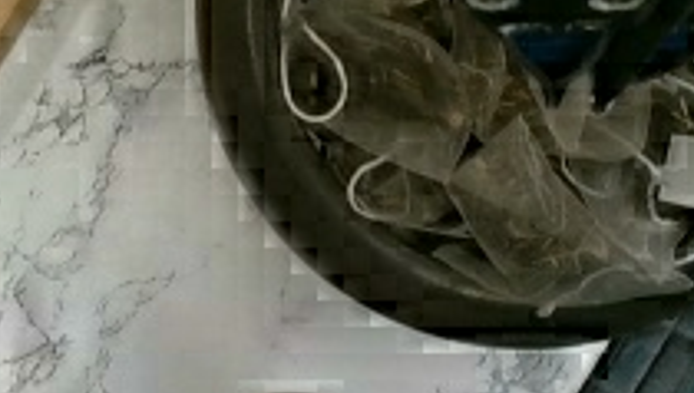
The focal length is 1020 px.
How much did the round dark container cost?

Can't tell from the photo

Out of the surface at column 41, row 117 and the surface at column 503, row 176, which one is the farther away?

surface at column 41, row 117

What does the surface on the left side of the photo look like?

White marble with dark veins

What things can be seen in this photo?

Sheer bags with white strings, round dark container, marbled surface

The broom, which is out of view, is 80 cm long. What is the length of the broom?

80 cm

